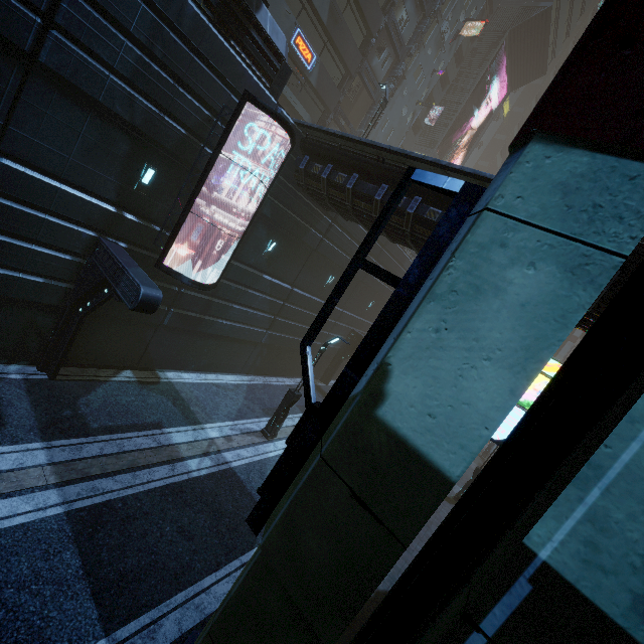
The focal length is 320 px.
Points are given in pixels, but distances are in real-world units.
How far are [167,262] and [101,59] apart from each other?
19.2 ft

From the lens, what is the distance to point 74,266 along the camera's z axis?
998 centimetres

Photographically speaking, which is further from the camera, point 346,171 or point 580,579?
point 346,171

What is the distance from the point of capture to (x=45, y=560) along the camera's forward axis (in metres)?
6.38

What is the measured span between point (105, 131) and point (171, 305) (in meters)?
6.32

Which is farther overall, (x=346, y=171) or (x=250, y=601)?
(x=346, y=171)

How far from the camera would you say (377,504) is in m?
2.06

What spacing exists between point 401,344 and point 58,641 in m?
8.08

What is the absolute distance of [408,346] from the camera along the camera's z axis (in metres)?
2.14

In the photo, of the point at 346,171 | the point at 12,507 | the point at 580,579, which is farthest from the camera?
the point at 346,171

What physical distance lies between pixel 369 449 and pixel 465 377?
2.55 feet

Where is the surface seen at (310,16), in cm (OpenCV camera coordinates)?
(-74, -1944, 2050)

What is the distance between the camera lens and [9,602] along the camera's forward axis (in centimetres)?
561

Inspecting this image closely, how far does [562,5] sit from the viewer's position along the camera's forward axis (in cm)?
3734

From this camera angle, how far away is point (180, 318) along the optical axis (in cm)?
1366

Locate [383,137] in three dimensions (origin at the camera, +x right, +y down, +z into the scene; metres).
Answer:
(6.68, -19.94, 34.78)

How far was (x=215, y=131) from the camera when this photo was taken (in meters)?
10.8

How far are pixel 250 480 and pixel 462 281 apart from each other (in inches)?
460

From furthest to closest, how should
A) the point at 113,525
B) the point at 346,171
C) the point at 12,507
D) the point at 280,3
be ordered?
the point at 280,3
the point at 346,171
the point at 113,525
the point at 12,507

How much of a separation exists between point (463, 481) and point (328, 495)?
84.0ft

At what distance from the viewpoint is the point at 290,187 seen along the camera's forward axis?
14047mm

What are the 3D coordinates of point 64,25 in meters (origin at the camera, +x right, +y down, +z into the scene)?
(-5.88, -6.78, 7.36)

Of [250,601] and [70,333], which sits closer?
[250,601]
